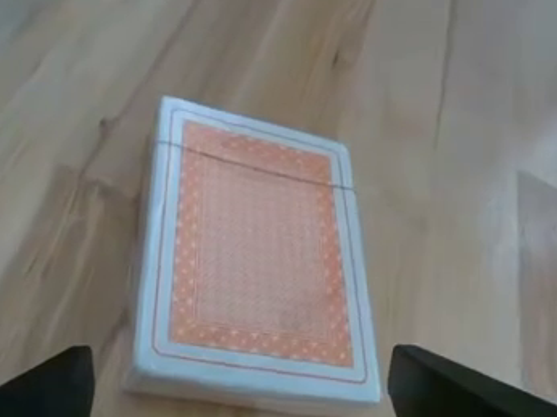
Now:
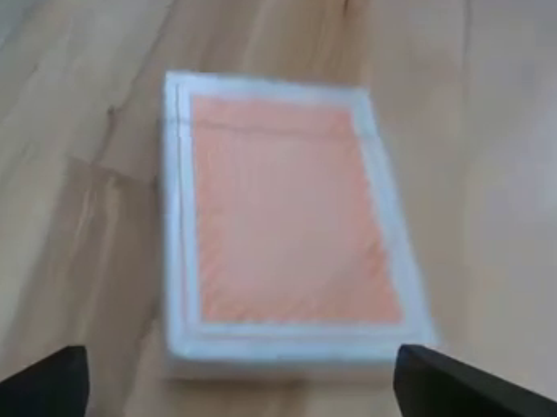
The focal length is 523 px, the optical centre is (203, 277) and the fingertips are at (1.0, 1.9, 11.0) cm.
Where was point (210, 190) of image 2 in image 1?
[191, 216]
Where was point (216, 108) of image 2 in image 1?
[206, 138]
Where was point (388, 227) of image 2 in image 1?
[350, 275]
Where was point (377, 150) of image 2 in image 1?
[349, 201]
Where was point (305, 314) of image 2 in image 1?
[265, 345]
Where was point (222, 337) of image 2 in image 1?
[186, 357]
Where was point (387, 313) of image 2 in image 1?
[338, 354]
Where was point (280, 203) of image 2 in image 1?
[255, 238]
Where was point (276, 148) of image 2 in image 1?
[257, 185]
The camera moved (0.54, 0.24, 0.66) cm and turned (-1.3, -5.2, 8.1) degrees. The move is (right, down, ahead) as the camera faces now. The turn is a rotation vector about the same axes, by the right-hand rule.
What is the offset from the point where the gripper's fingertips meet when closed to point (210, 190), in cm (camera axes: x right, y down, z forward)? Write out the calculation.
In image 1: (191, 216)
Lens distortion: small
Corrected for the turn = (191, 216) rotated by (1.3, 5.2, -8.1) degrees = (229, 203)
Parallax in x = 229 − 210 = 19 px
Pixels from centre = 229 − 203 = 26 px
Depth = (focal length × move right − pixels from centre × move ahead) / parallax = (523 × 0.54 − 26 × 0.66) / 19 = (282.42 − 17.16) / 19 = 265.26 / 19 = 14.0 cm
Right of the camera = (x − centre x) × depth / focal length = (210 − 203) × 14.0 / 523 = 0.2 cm
Down from the camera = (y − centre y) × depth / focal length = (190 − 277) × 14.0 / 523 = -2.3 cm
Offset = (right, down, depth) − fingertips = (0.2, -2.3, 14.0) − (1.0, 1.9, 11.0) = (-0.8, -4.2, 3.0) cm
Between the fingers? no
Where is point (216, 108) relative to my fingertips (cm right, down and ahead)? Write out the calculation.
In image 1: (206, 138)
Lens distortion: small
Corrected for the turn = (206, 138) rotated by (1.3, 5.2, -8.1) degrees = (233, 122)
Parallax in x = 233 − 216 = 17 px
Pixels from centre = 233 − 203 = 30 px
Depth = (focal length × move right − pixels from centre × move ahead) / parallax = (523 × 0.54 − 30 × 0.66) / 17 = (282.42 − 19.8) / 17 = 262.62 / 17 = 15.4 cm
Right of the camera = (x − centre x) × depth / focal length = (216 − 203) × 15.4 / 523 = 0.4 cm
Down from the camera = (y − centre y) × depth / focal length = (108 − 277) × 15.4 / 523 = -5.0 cm
Offset = (right, down, depth) − fingertips = (0.4, -5.0, 15.4) − (1.0, 1.9, 11.0) = (-0.6, -6.9, 4.4) cm
Between the fingers? no
